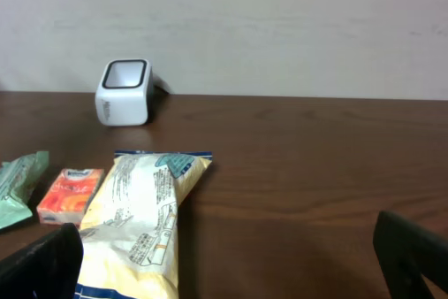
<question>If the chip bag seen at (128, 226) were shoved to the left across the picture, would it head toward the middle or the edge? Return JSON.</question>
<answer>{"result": "the edge"}</answer>
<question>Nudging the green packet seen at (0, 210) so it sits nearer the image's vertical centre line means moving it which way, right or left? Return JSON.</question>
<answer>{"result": "right"}</answer>
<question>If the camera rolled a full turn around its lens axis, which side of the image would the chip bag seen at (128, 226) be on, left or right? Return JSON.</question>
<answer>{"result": "left"}</answer>
